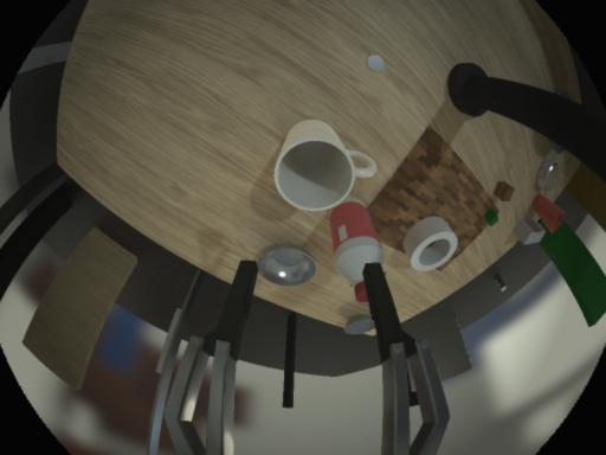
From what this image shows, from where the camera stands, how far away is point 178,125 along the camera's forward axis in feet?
0.806

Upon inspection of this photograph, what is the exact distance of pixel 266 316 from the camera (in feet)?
6.932

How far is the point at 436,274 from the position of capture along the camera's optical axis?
0.467m

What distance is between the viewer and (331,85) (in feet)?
0.721

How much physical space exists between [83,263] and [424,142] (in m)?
2.444

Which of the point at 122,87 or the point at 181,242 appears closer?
the point at 122,87

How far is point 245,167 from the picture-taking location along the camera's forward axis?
0.975ft

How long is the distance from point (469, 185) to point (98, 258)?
2512 mm

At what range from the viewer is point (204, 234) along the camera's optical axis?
38.5 centimetres

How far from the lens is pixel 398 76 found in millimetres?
201

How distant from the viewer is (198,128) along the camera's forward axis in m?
0.253

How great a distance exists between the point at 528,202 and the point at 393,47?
546 millimetres

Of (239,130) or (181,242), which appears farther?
(181,242)

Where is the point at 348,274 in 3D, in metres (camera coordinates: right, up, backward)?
(0.056, -0.058, -0.240)

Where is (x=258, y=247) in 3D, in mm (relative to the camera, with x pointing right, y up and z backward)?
(-91, -40, -404)

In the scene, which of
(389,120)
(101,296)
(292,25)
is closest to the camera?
(292,25)

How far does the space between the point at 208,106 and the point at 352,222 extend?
0.878 ft
